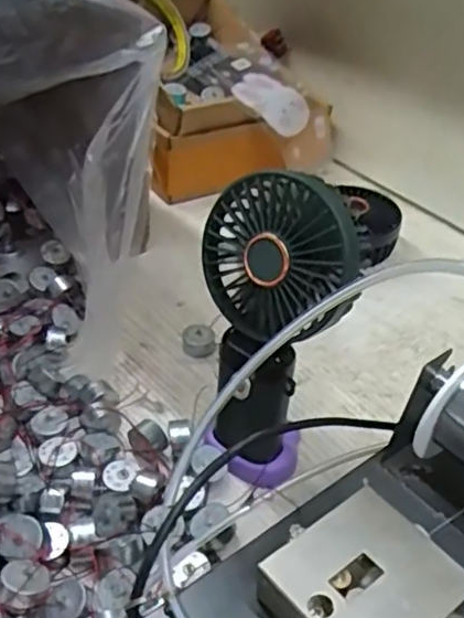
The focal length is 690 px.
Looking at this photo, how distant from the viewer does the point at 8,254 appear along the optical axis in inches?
21.92

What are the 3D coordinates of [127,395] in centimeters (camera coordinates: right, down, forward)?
(-7.0, 5.9, 46.7)

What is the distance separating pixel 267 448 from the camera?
415 mm

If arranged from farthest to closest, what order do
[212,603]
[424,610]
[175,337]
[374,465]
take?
[175,337] → [374,465] → [212,603] → [424,610]

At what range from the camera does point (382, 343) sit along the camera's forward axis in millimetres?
539

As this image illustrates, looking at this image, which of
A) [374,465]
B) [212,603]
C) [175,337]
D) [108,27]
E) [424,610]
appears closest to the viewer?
[424,610]

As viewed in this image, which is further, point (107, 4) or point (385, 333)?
point (385, 333)

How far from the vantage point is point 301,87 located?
2.235 ft

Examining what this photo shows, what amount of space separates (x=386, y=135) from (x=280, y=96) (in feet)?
0.387

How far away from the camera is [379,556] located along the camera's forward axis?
0.902ft

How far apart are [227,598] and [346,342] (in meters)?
0.274

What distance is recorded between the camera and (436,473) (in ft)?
1.111

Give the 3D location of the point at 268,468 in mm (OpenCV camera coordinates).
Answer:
(22, 97, 412)

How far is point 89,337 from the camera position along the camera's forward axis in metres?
0.503

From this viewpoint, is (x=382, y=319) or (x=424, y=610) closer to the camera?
(x=424, y=610)

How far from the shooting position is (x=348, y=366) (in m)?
0.511

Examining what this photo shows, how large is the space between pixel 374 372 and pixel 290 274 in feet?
0.653

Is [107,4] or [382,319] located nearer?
[107,4]

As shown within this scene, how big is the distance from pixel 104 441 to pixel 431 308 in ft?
1.019

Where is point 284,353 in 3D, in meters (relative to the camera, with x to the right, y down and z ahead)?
(0.029, 0.025, 0.377)

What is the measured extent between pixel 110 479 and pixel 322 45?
53.8 centimetres

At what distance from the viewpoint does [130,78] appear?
0.453 meters

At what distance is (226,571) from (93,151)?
27.8cm
